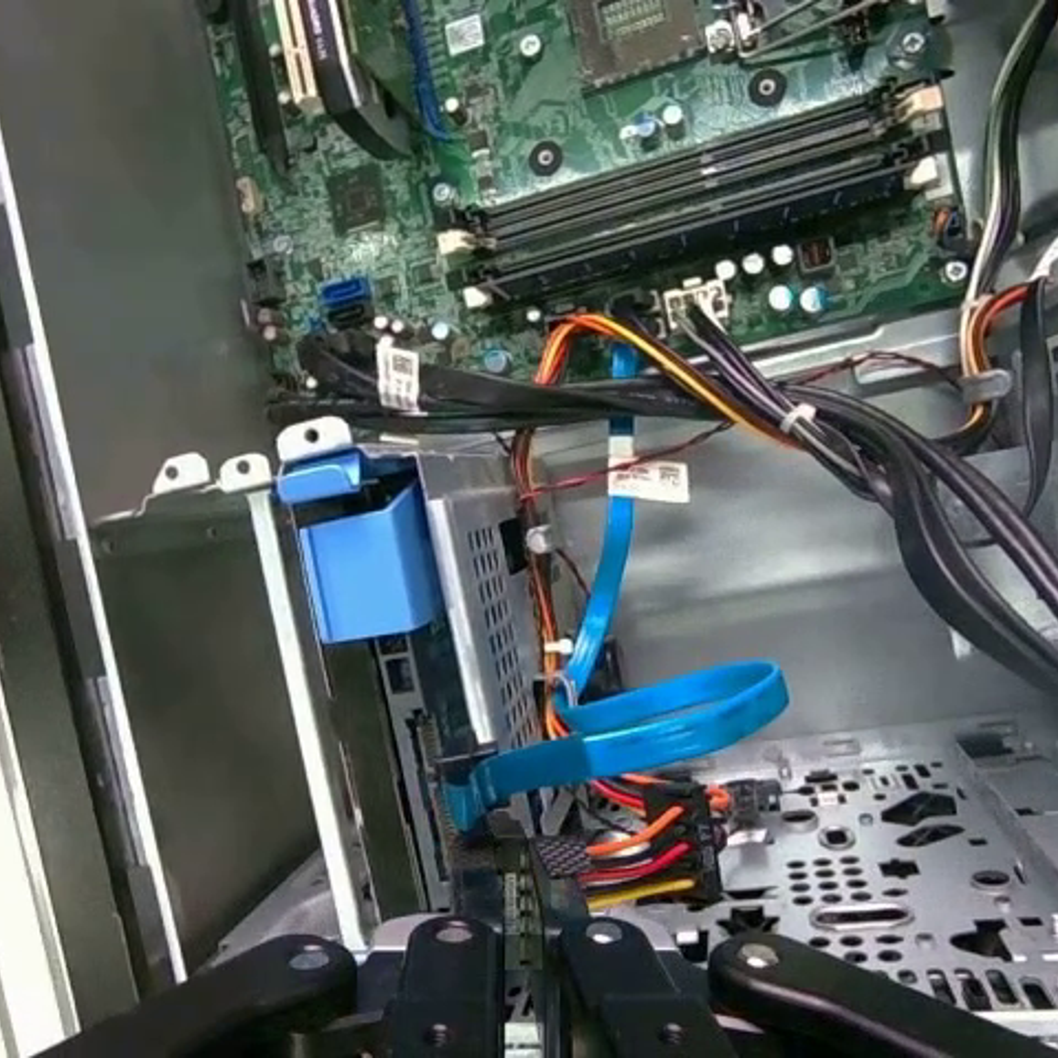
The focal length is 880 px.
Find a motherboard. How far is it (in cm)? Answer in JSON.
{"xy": [470, 170], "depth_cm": 31.5}
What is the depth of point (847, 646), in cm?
31.0
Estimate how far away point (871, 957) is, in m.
0.192
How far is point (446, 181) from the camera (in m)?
0.318
